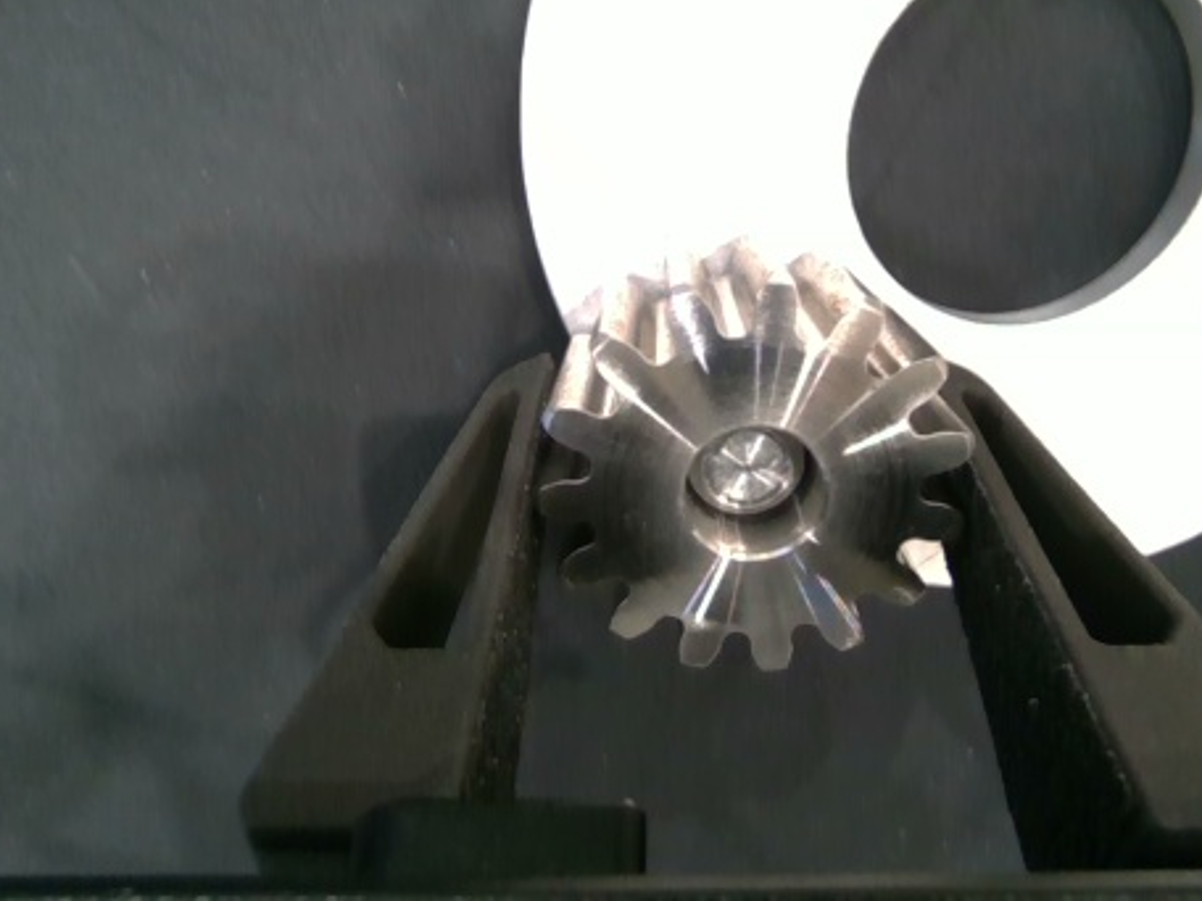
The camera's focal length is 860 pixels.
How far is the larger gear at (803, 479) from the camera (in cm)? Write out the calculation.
Actual span ≈ 4.8 cm
Edge pixels: (556, 388), (947, 533)
Span in the image = sqrt((947 - 556)^2 + (533 - 388)^2) = 417 px
Depth = focal length * actual span / span in the image = 860 * 4.8 / 417 = 9.9 cm
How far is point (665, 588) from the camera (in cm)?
10.0
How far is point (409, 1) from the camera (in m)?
0.122
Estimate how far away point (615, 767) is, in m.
0.167
